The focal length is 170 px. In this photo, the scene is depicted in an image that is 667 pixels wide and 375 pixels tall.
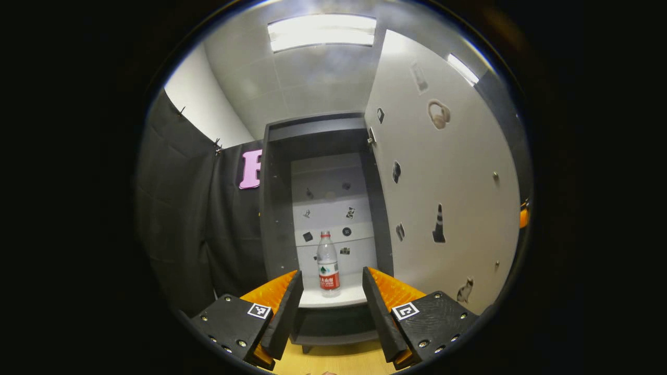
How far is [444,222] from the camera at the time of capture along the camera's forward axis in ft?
0.639

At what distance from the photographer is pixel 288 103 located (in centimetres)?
218.9

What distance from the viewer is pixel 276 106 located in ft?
7.218

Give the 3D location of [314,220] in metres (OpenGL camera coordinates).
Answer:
(-0.076, -0.150, -0.698)

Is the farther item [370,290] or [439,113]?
[439,113]

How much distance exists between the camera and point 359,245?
0.659m

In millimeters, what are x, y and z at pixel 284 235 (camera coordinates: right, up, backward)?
(-168, -185, -544)

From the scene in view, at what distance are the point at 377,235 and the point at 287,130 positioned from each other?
1.805 ft

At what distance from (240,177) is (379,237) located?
1008mm

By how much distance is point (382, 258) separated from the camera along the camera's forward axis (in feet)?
1.757

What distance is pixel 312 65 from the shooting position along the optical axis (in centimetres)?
157.6

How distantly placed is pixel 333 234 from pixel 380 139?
0.467 metres

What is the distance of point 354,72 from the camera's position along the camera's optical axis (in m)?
1.728

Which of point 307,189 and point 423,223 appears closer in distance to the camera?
point 423,223

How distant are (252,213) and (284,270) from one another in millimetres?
594

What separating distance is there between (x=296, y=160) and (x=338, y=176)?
22.8cm

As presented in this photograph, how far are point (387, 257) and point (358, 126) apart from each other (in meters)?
0.500

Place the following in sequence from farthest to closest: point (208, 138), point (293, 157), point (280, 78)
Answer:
point (280, 78)
point (208, 138)
point (293, 157)

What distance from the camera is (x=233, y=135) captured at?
2118 millimetres

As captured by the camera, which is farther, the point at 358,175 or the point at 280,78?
the point at 280,78

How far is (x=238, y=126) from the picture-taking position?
2.287m

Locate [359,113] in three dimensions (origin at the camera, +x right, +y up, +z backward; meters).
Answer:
(0.095, 0.302, -0.516)

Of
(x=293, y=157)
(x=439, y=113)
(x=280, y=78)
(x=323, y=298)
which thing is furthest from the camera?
(x=280, y=78)
